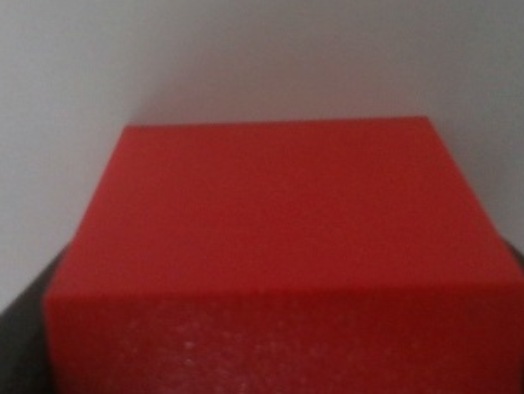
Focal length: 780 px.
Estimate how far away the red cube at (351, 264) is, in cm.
8.7
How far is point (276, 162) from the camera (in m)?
0.114
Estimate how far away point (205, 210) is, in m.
0.098
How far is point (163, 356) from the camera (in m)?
0.085
